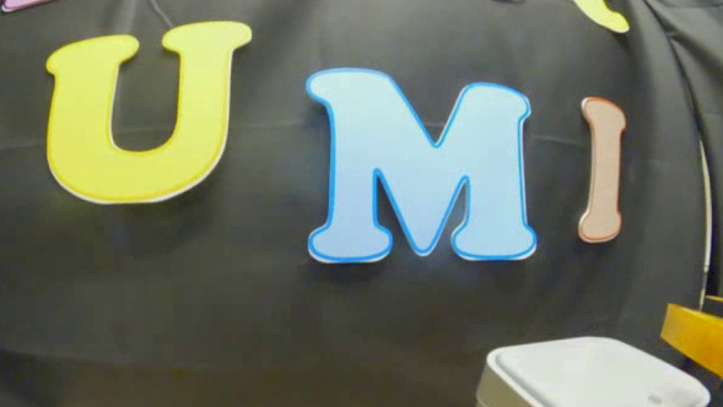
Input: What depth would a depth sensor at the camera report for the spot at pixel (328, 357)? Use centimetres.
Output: 56.5 cm
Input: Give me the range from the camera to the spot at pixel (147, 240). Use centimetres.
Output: 50.7 cm
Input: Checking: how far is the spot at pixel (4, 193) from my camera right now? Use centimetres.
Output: 44.6 cm
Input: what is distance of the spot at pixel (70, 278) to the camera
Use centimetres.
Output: 47.3 cm
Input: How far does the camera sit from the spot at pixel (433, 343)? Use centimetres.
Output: 59.1 cm
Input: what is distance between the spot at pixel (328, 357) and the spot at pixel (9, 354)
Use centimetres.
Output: 58.6 cm
